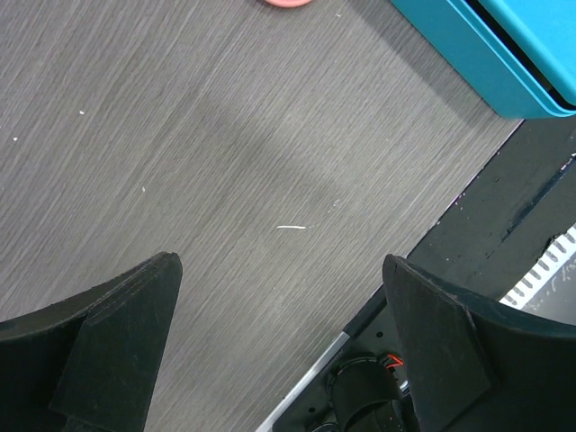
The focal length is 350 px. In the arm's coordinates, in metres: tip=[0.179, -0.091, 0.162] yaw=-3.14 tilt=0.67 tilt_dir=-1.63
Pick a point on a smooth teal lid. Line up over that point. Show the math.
Smooth teal lid: at (541, 26)
Where the gripper would land: (273, 203)
Gap right in the image ≈ 0.160 m
Gap up in the image ≈ 0.119 m
Image right, in the arm's axes = (cos(yaw), sin(yaw)) = (cos(-3.14), sin(-3.14)) = (-1.000, -0.002)
Image up, in the arm's axes = (-sin(yaw), cos(yaw)) = (0.002, -1.000)
Move = gap right × image right + gap up × image up = 0.160 × (-1.000, -0.002) + 0.119 × (0.002, -1.000) = (-0.160, -0.119) m
Target = tip + move = (0.179, -0.091) + (-0.160, -0.119) = (0.019, -0.210) m
Distance to move = √((-0.160)² + (-0.119)²) = 0.199 m
Lined up before moving (within 0.02 m)? 0.199 ≥ 0.02, so no
